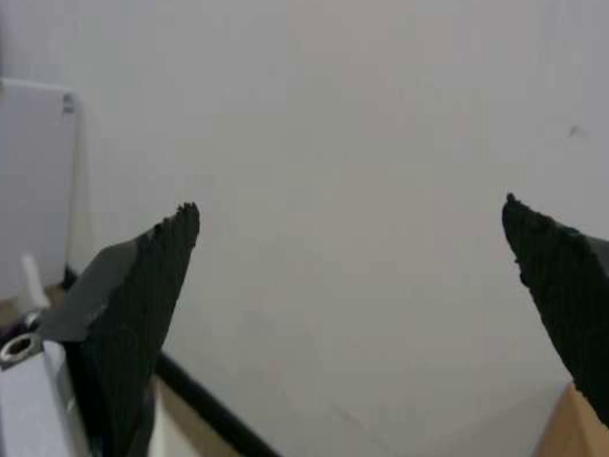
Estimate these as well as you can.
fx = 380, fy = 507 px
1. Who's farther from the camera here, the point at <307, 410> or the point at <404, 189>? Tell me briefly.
That would be the point at <307, 410>.
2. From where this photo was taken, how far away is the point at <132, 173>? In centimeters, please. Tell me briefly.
Maybe 91.0 cm.
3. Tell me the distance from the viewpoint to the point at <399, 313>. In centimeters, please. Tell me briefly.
64.0 cm, roughly.
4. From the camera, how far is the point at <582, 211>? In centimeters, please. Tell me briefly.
Somewhere near 49.3 cm.
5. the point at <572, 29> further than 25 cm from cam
yes
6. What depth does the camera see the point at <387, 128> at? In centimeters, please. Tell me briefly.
The point at <387, 128> sits about 60.8 cm away.
